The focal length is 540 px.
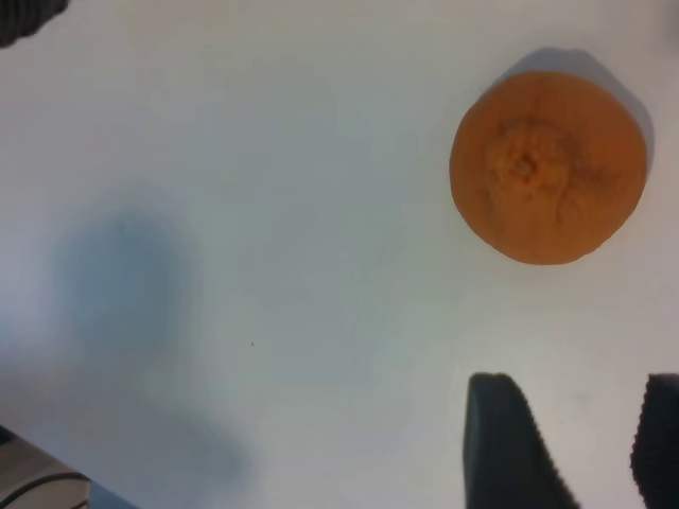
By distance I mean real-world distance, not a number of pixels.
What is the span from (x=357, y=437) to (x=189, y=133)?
0.248 m

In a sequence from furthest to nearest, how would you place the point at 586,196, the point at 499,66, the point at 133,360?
1. the point at 133,360
2. the point at 499,66
3. the point at 586,196

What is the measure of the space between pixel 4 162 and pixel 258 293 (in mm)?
267

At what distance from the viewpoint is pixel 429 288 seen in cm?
34.4

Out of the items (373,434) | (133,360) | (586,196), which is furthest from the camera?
(133,360)

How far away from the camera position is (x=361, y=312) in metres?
0.363

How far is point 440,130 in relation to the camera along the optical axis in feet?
1.083

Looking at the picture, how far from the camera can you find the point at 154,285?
0.427 metres

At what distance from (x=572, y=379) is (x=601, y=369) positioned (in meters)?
0.016

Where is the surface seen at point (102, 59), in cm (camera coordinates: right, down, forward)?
(-18.6, -14.1, 42.5)

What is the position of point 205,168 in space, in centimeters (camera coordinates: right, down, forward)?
(-10.0, -5.4, 39.7)

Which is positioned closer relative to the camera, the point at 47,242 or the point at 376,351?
the point at 376,351

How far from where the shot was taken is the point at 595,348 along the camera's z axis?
0.312 metres

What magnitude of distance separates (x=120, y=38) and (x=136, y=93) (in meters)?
0.044

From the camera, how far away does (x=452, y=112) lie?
0.327 metres

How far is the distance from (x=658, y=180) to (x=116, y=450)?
444mm

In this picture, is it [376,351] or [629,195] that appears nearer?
[629,195]

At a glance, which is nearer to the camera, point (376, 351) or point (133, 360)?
point (376, 351)

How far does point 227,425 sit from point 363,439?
0.109m

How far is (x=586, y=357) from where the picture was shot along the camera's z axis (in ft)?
1.032

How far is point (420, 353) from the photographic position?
1.153ft

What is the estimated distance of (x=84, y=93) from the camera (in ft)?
1.426

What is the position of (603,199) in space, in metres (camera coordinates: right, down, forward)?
(0.125, -0.020, 0.264)
